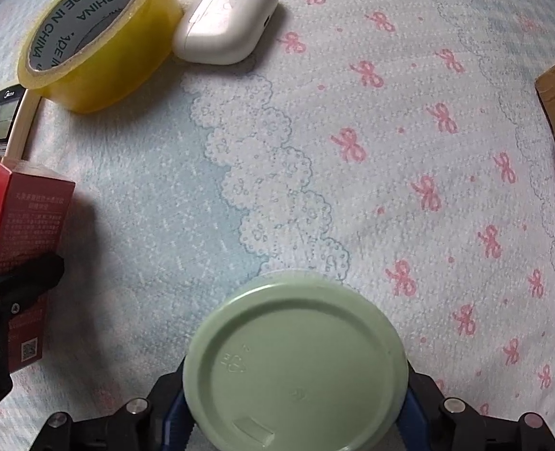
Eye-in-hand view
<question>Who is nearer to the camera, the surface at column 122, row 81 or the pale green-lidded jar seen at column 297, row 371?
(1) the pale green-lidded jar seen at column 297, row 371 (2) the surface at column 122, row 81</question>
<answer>1</answer>
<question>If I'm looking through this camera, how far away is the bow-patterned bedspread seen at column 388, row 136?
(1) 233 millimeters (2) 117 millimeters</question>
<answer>2</answer>
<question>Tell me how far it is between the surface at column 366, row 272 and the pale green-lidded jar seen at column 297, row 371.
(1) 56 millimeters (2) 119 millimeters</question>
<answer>1</answer>
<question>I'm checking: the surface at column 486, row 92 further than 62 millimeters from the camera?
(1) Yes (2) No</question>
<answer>1</answer>
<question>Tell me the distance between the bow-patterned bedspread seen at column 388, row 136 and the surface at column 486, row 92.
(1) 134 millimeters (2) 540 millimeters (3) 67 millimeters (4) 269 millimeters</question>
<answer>3</answer>
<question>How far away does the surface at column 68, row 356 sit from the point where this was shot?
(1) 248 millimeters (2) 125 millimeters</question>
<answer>2</answer>
